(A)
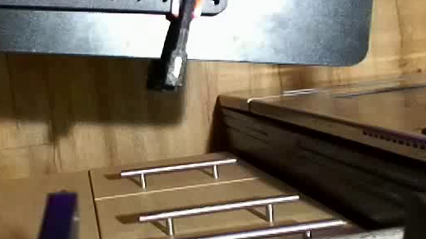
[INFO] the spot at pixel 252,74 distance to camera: 136 centimeters
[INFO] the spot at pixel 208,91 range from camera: 134 centimeters
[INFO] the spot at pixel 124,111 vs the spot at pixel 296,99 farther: the spot at pixel 124,111
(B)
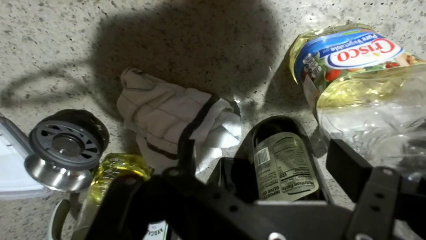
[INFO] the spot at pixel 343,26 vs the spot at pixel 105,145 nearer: the spot at pixel 343,26
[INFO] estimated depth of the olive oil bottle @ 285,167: 31 centimeters
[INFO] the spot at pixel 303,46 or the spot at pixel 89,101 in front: the spot at pixel 303,46
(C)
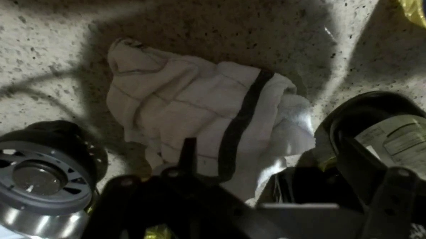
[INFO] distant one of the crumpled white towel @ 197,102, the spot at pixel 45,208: the spot at pixel 45,208
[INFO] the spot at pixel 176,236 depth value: 11 centimeters
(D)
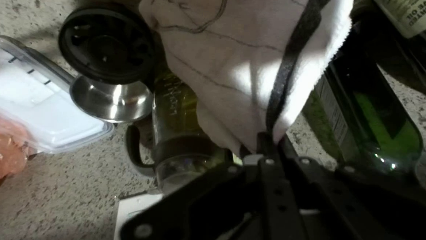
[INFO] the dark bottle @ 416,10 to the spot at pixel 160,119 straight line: 26 centimeters
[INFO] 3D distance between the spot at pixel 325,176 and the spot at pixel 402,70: 32 centimeters
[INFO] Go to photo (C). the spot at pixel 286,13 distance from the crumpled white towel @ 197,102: 10 centimeters
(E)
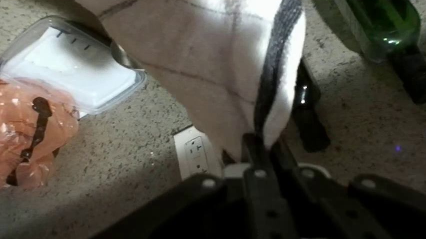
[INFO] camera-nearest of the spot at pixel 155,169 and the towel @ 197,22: the towel @ 197,22
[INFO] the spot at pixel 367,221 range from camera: 10 centimeters
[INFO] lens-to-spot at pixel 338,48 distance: 51 centimeters
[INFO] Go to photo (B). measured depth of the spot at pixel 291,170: 31 centimeters
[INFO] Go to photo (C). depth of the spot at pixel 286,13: 20 centimeters
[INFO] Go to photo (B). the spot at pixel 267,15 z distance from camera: 29 centimeters
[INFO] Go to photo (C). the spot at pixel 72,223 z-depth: 31 centimeters
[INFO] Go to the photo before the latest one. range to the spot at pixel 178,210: 10 centimeters
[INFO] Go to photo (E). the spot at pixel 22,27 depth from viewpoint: 52 centimeters
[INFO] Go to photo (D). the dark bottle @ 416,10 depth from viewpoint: 21 centimeters
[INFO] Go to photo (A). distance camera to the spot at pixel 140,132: 131 centimeters
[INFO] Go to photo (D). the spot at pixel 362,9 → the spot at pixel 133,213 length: 40 centimeters
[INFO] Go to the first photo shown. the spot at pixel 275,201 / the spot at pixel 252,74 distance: 63 centimeters
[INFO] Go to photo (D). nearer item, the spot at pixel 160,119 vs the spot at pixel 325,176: the spot at pixel 325,176
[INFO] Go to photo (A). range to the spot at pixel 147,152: 132 centimeters
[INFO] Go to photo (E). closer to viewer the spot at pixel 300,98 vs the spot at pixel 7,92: the spot at pixel 300,98
